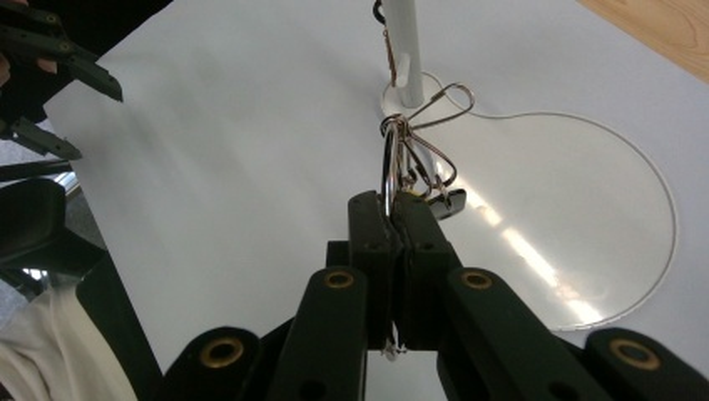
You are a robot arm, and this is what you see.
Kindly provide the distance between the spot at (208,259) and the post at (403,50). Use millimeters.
252mm
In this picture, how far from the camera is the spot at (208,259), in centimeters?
34.3cm
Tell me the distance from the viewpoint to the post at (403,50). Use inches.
10.0in
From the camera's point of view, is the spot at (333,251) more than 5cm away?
yes
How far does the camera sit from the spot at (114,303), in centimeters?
44.0cm
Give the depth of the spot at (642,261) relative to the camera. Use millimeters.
249mm
